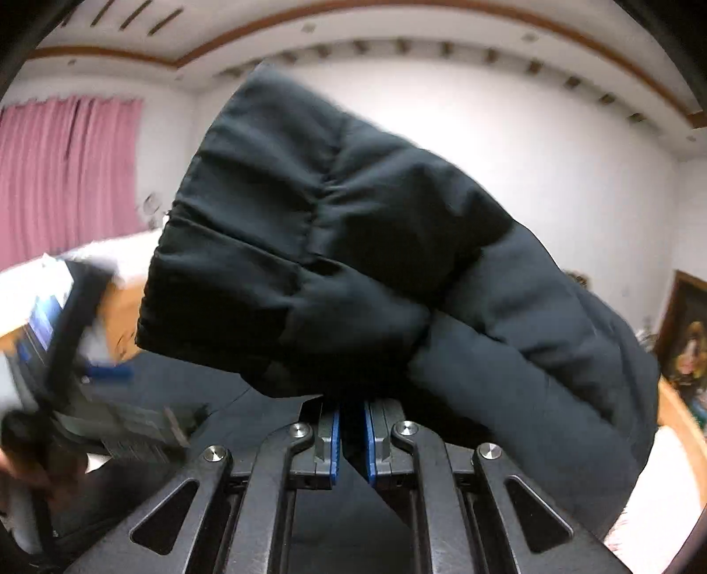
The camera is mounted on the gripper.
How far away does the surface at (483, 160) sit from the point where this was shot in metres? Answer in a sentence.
The estimated depth of the surface at (483, 160) from the camera is 1.6 meters.
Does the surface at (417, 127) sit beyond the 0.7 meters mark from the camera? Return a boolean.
True
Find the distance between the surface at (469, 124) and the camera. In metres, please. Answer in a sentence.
The z-distance from the camera to the surface at (469, 124) is 1.6 meters.
